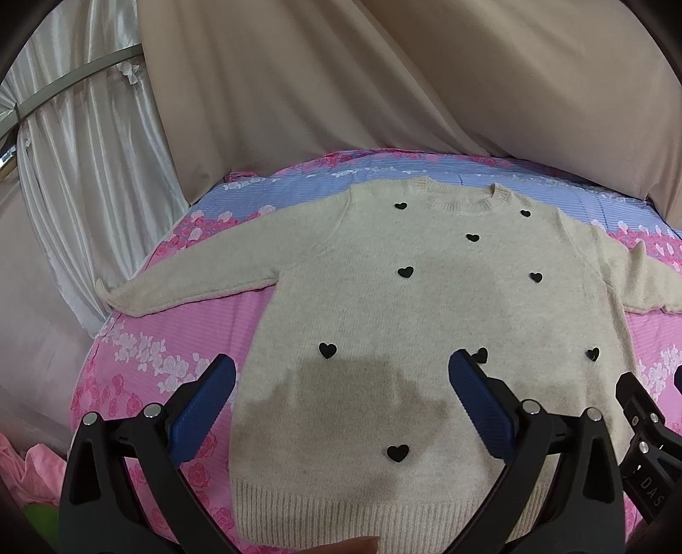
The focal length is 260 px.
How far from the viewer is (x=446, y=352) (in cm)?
25.3

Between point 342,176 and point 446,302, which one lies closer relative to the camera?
point 446,302

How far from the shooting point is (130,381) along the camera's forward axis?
29.5 cm

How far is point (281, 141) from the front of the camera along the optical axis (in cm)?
61.4

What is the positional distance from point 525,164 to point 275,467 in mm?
804

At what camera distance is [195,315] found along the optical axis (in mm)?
357

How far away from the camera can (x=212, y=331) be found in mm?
334

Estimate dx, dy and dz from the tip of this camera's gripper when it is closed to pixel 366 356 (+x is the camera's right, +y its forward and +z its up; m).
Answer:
(0.029, 0.136, -0.043)

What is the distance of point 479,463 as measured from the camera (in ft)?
0.568

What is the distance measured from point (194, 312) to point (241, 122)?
0.510m

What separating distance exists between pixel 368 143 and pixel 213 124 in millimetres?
420

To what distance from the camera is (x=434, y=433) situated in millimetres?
205

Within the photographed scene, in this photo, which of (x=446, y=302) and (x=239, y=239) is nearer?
(x=446, y=302)

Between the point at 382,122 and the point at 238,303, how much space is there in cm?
53.5

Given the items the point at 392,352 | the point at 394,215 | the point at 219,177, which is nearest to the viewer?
the point at 392,352

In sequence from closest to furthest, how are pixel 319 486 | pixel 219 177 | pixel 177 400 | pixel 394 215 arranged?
pixel 177 400, pixel 319 486, pixel 394 215, pixel 219 177

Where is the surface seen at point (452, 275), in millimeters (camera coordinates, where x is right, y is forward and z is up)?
(144, 312, 9)

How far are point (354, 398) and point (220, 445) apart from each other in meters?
0.164

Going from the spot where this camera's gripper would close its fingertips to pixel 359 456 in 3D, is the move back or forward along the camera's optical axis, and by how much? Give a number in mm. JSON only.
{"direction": "forward", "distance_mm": 73}

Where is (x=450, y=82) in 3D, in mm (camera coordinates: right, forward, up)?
(242, 409, 436)

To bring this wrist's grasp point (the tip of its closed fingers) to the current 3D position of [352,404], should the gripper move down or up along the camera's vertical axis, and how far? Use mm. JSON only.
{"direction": "down", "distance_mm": 84}

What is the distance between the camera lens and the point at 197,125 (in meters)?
0.515

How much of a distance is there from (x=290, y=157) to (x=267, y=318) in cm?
51.7

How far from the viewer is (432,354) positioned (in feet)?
0.838

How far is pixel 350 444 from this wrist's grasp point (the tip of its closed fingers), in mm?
143

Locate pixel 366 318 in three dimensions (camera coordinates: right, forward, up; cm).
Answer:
(3.1, 29.5, -4.2)

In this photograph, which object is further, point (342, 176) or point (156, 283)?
point (342, 176)
